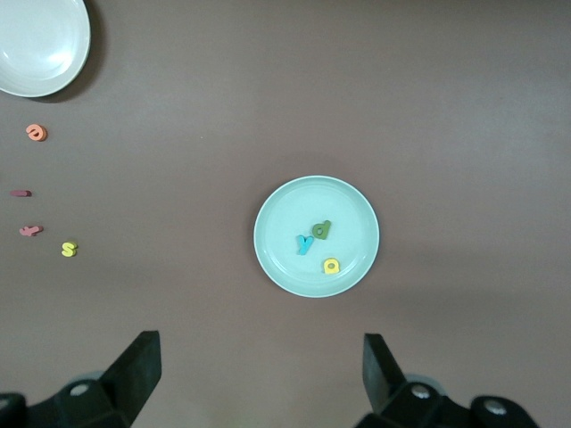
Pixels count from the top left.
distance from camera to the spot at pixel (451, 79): 52.6 cm.
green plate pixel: (281, 267)
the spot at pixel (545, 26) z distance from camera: 51.2 cm.
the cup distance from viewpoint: Not in this picture.
